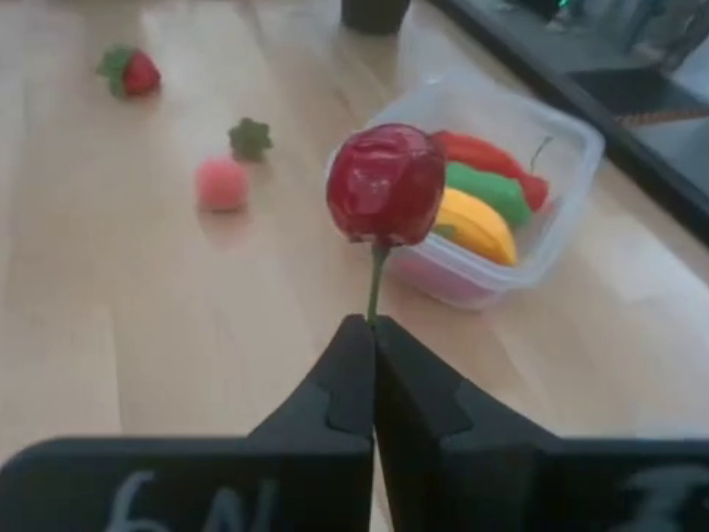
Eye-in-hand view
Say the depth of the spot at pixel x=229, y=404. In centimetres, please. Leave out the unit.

20.9

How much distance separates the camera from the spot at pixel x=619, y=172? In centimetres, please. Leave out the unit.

39.6

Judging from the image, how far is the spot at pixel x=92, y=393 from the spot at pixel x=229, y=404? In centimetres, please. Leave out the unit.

6.0

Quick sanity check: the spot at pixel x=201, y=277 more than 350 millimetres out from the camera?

no

